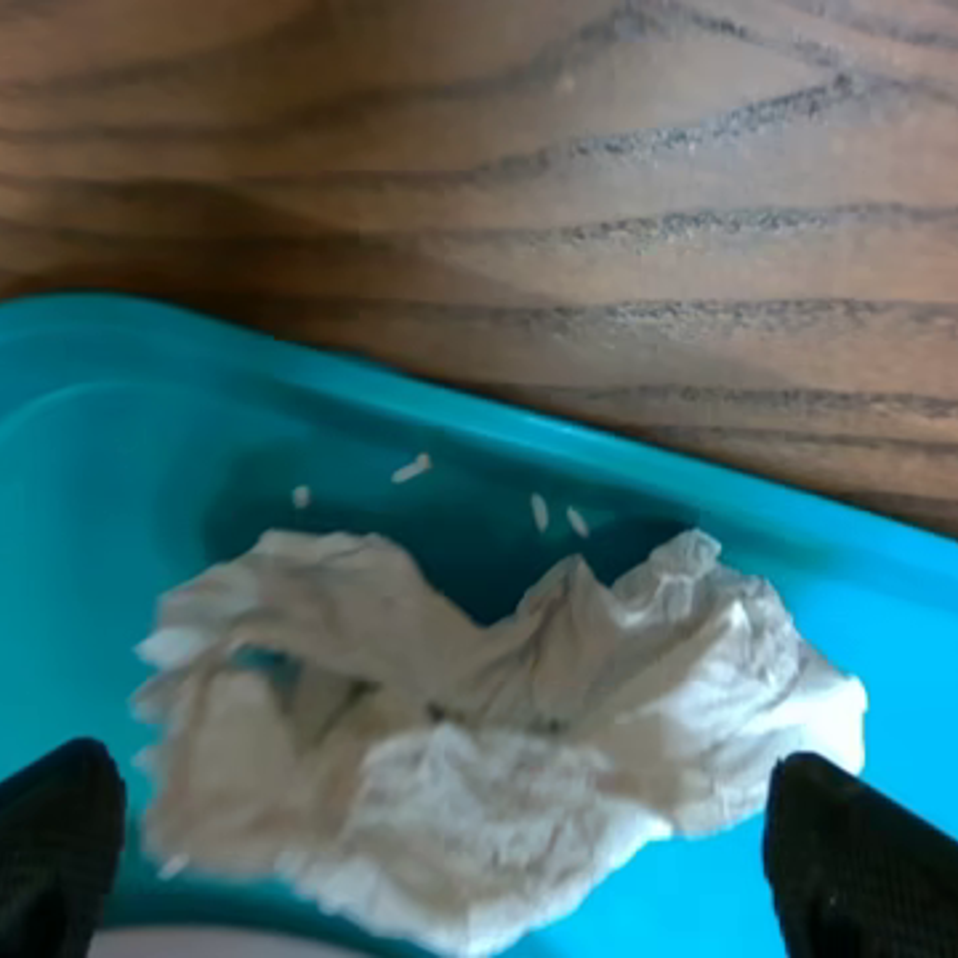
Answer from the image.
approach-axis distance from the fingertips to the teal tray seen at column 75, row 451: 55 mm
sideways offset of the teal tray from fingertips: left 59 mm
